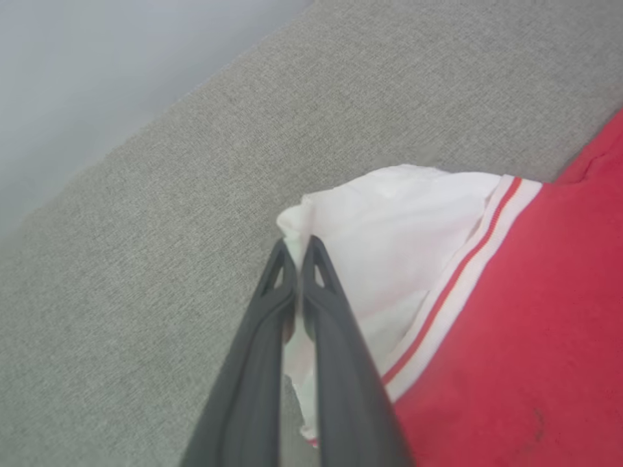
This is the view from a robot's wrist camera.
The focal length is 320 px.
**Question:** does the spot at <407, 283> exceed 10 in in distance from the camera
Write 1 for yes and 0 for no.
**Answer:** 0

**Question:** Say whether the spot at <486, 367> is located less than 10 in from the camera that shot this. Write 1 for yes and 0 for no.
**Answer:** 1

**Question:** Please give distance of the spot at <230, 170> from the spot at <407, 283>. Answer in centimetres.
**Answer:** approx 12.7 cm

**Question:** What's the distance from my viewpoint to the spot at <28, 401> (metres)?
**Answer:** 0.178 m from the camera.

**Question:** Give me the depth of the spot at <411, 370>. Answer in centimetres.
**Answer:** Depth: 15.6 cm.

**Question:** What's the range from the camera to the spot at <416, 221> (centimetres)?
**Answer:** Approximately 16.4 cm.

